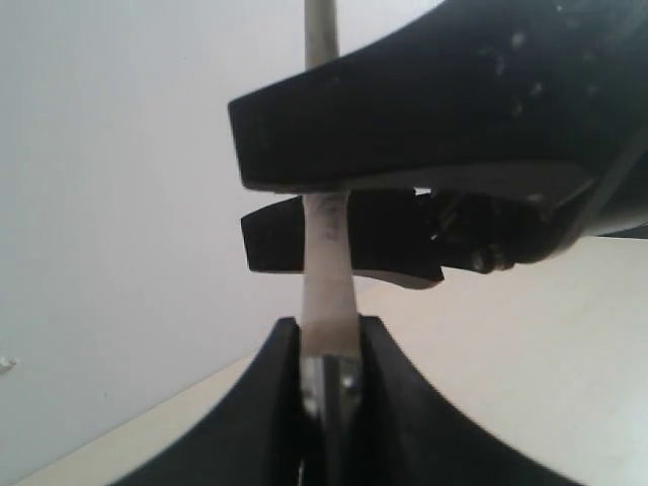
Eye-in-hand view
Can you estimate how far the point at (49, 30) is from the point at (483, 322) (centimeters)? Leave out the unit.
60.4

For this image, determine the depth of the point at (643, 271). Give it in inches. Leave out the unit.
27.8

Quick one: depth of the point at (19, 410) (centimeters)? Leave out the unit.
52.7

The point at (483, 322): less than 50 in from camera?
Yes

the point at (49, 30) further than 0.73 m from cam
No

